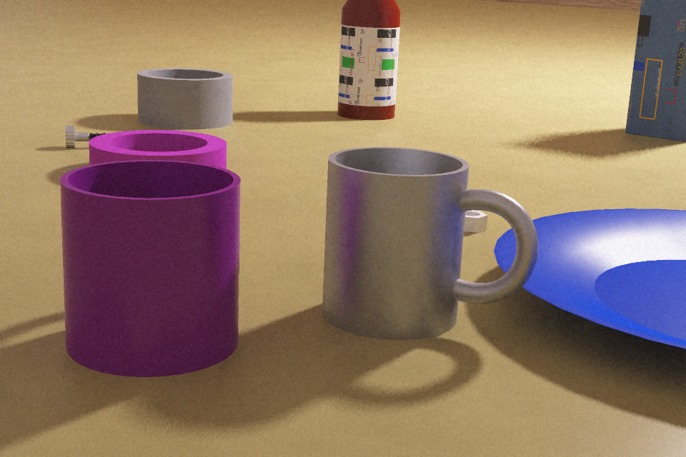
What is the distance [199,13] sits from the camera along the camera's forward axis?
2645 millimetres

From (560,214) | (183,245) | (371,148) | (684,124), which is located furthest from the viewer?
(684,124)

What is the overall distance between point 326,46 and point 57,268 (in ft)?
4.544

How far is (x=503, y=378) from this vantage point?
41.9cm

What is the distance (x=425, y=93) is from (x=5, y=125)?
22.12 inches

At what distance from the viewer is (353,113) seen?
1059 millimetres

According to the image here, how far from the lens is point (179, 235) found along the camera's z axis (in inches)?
15.44

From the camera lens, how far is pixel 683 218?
62.6 centimetres

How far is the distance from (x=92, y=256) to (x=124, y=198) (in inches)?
1.16

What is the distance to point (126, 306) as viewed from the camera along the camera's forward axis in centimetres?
39.6

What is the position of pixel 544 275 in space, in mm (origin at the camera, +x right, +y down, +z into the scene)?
(106, 25, 516)

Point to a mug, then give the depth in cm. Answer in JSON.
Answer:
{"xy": [151, 265], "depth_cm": 39.2}

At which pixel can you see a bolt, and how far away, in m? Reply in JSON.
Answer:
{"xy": [77, 136], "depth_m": 0.842}

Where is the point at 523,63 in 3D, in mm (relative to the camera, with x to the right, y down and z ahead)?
(315, -288, 1713)

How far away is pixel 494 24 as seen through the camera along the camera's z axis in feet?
8.937

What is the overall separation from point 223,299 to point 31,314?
110 millimetres

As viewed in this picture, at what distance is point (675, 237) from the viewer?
60.9cm

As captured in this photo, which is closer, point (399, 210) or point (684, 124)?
point (399, 210)

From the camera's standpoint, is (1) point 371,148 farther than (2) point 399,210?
Yes
